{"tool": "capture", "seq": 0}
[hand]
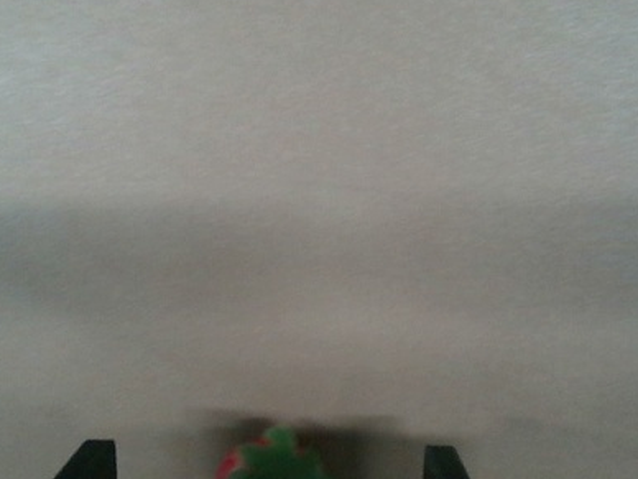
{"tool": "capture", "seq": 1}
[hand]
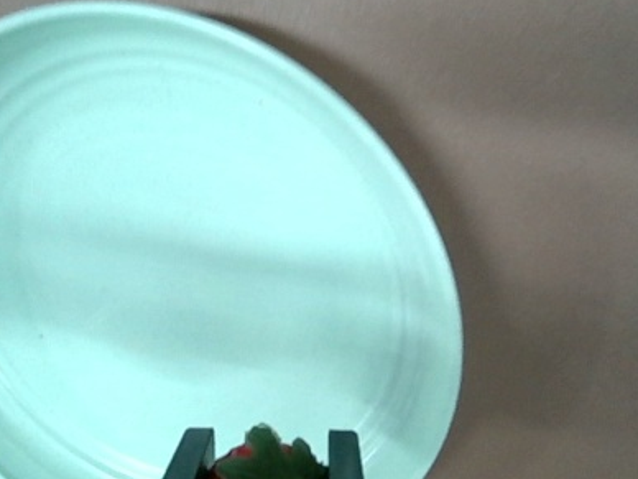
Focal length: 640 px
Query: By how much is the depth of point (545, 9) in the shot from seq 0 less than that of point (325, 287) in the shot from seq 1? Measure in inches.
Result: 2.0 inches.
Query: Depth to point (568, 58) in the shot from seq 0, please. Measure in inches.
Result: Approx. 6.1 inches.
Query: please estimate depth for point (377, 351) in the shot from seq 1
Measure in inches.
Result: Approx. 8.1 inches.
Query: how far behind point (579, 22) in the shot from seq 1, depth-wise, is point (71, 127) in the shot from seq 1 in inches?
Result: Approx. 1.4 inches.
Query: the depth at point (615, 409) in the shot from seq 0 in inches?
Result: Approx. 6.5 inches.
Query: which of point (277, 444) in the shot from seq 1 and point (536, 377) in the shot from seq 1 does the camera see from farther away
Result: Point (536, 377) in the shot from seq 1.
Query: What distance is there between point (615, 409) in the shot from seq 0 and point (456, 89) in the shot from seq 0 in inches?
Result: Approx. 3.6 inches.
